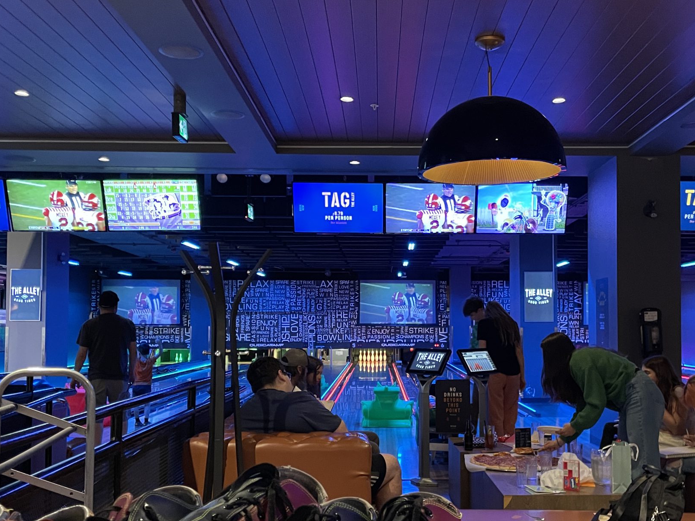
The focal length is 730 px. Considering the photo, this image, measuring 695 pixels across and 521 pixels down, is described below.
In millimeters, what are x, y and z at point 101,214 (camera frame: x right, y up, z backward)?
(-2427, 443, -7442)

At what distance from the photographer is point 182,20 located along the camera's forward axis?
406 centimetres

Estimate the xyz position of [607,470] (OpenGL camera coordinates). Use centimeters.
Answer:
(128, -103, -345)

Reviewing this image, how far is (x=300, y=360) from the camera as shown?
318 inches

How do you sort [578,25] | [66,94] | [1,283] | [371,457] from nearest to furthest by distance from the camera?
[371,457] → [578,25] → [66,94] → [1,283]

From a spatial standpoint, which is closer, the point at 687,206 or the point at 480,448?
the point at 480,448

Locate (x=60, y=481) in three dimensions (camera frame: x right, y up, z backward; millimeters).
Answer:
(-1356, -1054, -3499)

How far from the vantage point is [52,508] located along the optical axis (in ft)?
12.0

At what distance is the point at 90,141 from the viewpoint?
7.13m

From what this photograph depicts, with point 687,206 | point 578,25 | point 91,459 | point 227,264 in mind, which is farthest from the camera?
point 227,264

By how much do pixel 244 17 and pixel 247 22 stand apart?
0.08 metres

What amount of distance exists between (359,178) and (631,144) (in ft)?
9.67

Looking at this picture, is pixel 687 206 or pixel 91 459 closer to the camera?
pixel 91 459

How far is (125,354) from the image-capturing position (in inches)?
278

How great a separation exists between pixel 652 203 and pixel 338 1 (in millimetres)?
4071

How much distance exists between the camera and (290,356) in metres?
8.04

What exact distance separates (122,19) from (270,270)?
60.6 feet

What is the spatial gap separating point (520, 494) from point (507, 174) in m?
1.90

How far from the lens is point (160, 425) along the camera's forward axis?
5184mm

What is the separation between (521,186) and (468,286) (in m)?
14.0

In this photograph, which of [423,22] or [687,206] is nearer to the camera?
[423,22]

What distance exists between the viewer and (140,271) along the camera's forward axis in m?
23.7

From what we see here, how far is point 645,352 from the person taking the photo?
21.6 ft
